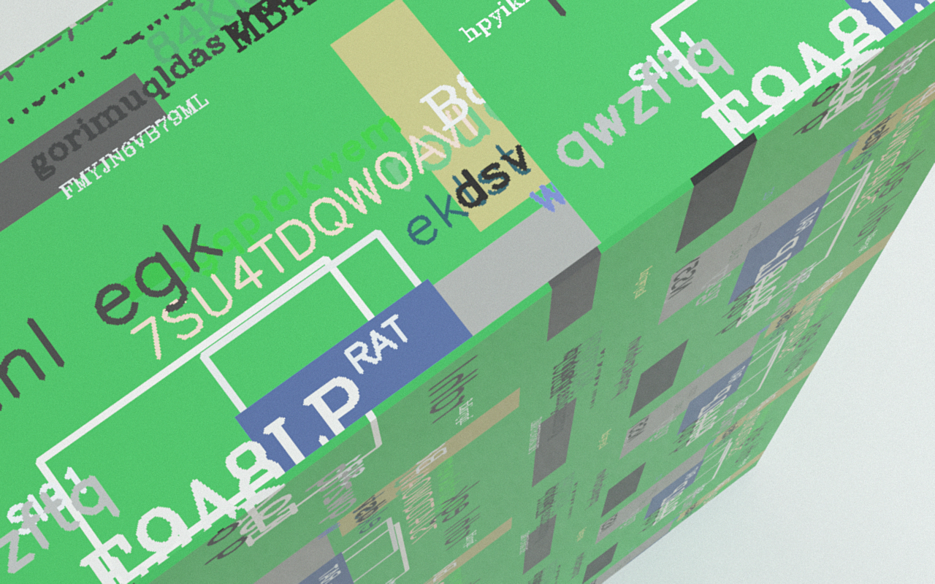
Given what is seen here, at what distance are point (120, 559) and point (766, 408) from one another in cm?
24.2

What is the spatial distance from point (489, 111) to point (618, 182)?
0.016 meters

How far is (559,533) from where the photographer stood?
374mm

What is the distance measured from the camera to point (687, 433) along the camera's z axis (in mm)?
376

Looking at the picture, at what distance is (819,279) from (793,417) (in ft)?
0.634

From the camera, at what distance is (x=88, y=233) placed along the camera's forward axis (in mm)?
215

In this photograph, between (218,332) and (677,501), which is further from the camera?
(677,501)

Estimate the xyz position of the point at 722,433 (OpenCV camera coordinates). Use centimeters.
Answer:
(5.3, 2.9, 41.1)

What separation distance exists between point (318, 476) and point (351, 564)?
5.6 cm

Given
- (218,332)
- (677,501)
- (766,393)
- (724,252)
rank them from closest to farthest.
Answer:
1. (218,332)
2. (724,252)
3. (766,393)
4. (677,501)

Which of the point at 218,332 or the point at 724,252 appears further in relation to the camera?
the point at 724,252

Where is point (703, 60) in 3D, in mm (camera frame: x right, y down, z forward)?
(26, -26, 220)

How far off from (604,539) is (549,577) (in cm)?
1.6

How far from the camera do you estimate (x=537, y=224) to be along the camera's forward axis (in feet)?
0.704

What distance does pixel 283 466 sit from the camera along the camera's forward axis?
20.7 cm

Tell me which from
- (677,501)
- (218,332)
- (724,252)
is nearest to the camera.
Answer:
(218,332)

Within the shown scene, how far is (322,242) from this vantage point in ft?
0.703

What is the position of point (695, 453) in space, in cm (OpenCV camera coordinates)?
(4.7, 3.3, 40.8)

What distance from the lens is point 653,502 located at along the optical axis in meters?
0.431

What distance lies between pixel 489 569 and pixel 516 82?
153mm

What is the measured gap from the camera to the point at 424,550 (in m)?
0.294

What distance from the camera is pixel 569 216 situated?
21.5cm

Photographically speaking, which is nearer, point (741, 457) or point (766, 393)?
point (766, 393)
